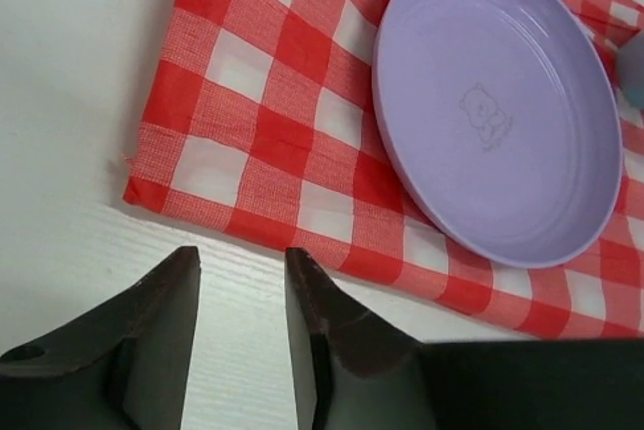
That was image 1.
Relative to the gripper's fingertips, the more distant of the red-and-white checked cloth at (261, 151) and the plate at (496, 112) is the plate.
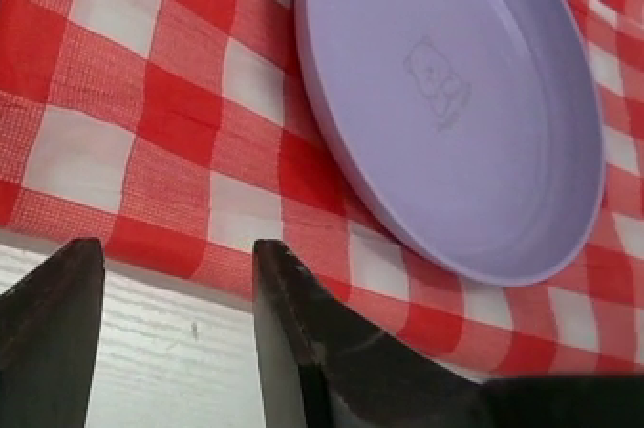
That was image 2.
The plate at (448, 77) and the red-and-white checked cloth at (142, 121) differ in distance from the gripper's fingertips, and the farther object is the plate.
